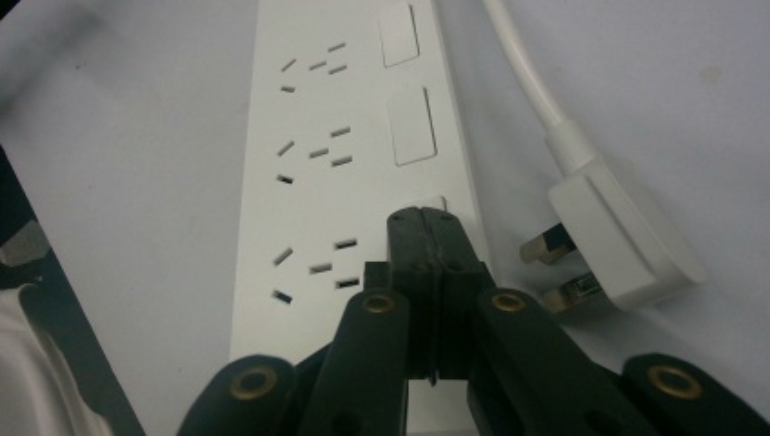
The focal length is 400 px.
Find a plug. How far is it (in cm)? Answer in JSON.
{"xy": [616, 227], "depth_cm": 9.0}
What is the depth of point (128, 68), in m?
0.270
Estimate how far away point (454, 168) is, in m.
0.122
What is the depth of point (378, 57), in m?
0.152
